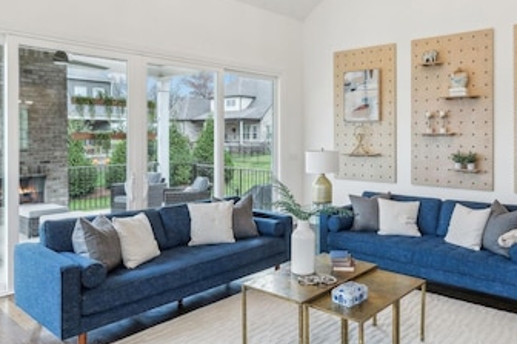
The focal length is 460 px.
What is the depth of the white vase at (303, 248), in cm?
321.5
